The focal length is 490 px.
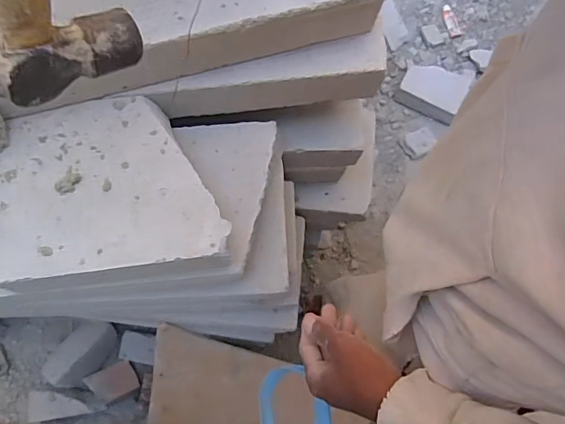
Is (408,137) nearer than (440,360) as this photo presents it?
No

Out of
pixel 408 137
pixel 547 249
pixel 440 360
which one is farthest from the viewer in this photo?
pixel 408 137

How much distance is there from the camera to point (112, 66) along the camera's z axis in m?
0.250

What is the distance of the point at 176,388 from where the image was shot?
975 mm

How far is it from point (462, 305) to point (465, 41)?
144.7 centimetres

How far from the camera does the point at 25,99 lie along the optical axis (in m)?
0.237

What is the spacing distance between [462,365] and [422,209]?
6.16 inches

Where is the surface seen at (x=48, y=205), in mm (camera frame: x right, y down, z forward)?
(-252, -6, 527)

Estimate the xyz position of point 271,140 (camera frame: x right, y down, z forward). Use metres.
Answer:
(-0.015, -0.092, 0.639)

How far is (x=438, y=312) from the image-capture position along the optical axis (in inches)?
17.48

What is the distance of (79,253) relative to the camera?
510 millimetres

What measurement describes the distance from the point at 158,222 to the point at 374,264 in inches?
39.36

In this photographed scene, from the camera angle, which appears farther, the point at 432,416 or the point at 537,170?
the point at 432,416

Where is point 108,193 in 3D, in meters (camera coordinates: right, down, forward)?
(-0.189, -0.020, 0.532)

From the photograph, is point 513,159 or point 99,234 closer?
point 513,159

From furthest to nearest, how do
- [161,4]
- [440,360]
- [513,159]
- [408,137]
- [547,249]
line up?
[408,137]
[161,4]
[440,360]
[513,159]
[547,249]

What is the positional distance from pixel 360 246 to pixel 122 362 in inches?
29.25

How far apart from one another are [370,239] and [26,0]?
1337 millimetres

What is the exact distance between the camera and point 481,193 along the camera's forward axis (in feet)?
1.304

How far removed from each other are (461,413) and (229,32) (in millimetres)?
426

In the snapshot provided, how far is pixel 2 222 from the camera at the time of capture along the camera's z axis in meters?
0.520

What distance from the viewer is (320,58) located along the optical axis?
59.3 centimetres

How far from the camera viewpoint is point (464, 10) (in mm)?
1704
